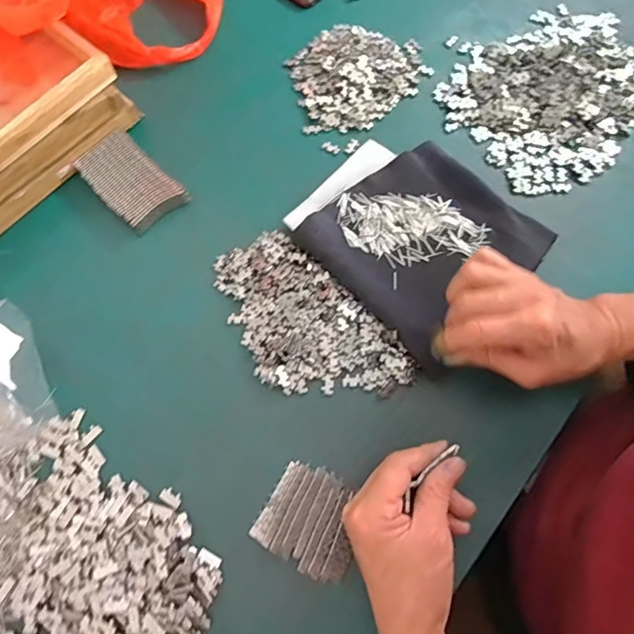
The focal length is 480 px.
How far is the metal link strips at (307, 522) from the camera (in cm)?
37.2
